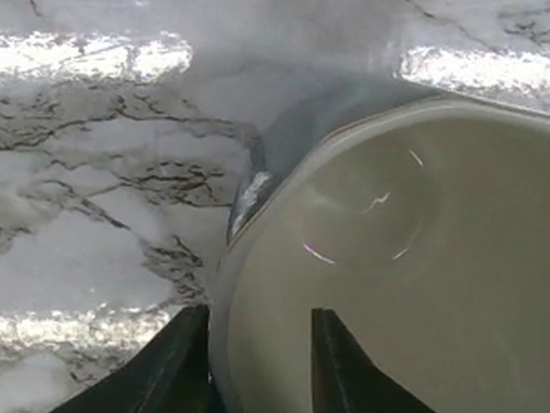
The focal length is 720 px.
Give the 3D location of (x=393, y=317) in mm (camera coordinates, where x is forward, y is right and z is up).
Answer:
(196, 33, -31)

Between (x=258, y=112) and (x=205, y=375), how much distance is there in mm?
105

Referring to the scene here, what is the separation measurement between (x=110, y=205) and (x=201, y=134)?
0.037 m

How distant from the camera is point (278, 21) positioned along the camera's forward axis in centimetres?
21.5

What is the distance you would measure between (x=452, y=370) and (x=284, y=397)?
54 millimetres

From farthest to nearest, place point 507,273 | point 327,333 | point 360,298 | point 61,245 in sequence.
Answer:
point 61,245 → point 360,298 → point 507,273 → point 327,333

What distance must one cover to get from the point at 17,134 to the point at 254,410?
134mm

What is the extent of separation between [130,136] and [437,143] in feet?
0.303

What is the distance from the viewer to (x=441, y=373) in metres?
0.170

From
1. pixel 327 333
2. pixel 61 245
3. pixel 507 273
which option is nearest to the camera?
pixel 327 333

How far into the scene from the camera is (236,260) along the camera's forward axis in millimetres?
119

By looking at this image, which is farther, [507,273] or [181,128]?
[181,128]

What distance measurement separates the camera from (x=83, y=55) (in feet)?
0.705

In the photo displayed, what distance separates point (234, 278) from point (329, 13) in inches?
4.76

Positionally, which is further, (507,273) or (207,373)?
(507,273)

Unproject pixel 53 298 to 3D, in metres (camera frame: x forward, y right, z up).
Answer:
(0.232, -0.071, -0.030)

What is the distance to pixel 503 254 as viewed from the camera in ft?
0.552

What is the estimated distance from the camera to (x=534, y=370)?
14.9cm

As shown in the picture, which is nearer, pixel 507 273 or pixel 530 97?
pixel 507 273

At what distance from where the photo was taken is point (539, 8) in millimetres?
219

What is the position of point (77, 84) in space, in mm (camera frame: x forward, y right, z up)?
(217, -59, 36)

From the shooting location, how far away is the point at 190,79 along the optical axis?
218mm

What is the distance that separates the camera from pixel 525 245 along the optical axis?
0.518ft
